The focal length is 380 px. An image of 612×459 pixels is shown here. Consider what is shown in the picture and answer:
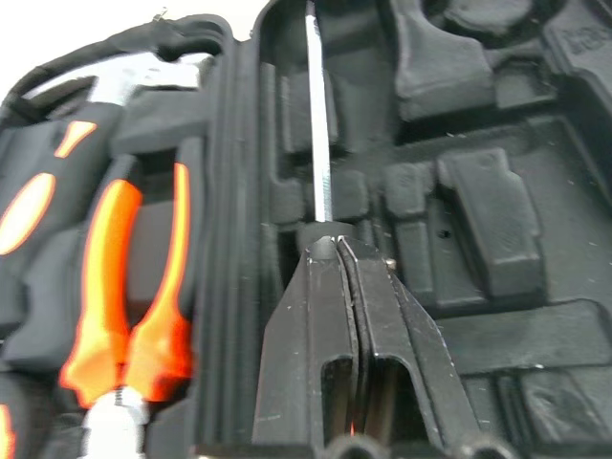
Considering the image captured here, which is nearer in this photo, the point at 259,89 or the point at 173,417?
the point at 173,417

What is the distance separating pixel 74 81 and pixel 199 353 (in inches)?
6.90

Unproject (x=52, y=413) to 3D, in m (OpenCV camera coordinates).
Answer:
(-0.085, 0.061, 0.124)

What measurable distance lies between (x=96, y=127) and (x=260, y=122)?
0.271 ft

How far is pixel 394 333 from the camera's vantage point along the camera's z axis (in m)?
0.062

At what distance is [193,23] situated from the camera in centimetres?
19.3

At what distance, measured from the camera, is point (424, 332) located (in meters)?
0.064

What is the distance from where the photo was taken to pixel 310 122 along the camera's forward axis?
6.12 inches

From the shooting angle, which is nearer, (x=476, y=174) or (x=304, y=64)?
(x=476, y=174)

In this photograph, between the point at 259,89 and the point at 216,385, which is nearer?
the point at 216,385

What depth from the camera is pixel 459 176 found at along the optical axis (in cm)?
12.3

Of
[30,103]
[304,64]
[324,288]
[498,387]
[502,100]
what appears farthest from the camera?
[30,103]

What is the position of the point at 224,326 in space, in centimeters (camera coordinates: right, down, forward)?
(-2.5, 2.9, 11.5)

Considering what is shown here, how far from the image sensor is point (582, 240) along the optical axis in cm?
12.0

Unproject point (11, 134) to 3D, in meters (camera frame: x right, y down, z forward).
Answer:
(-0.155, -0.051, 0.196)

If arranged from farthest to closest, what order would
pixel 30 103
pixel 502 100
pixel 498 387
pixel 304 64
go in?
pixel 30 103 > pixel 304 64 > pixel 502 100 > pixel 498 387

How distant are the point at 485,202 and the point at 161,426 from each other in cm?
11.9

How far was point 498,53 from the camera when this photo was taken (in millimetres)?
147

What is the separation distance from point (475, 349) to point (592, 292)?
0.040 metres

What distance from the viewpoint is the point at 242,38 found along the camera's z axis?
0.586 feet

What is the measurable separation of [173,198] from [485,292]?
12.4 centimetres

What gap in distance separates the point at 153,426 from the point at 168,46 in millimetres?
180

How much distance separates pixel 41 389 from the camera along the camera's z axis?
128 mm
